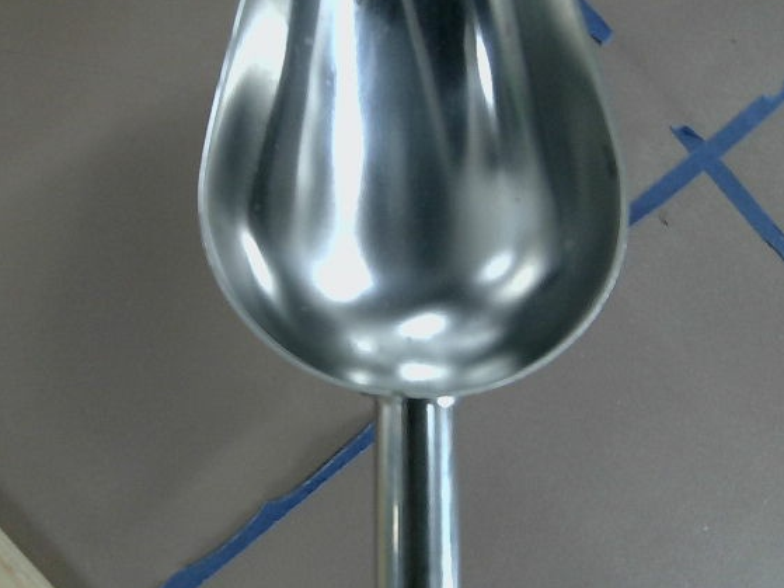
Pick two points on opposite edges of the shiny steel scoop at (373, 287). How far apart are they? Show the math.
Actual size ≈ 9.8 cm
Edges: (222, 287), (612, 287)
Size in the image = 612 - 222 = 390 px
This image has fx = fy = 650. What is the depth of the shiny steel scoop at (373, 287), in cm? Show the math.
Distance from the camera = focal length * actual size / size in the image = 650 * 9.8 / 390 = 16.3 cm
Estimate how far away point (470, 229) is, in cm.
15.9
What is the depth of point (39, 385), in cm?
27.0
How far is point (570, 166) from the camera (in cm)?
17.0
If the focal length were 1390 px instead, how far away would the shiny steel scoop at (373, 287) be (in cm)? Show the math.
Distance from the camera = focal length * actual size / size in the image = 1390 * 9.8 / 390 = 34.9 cm
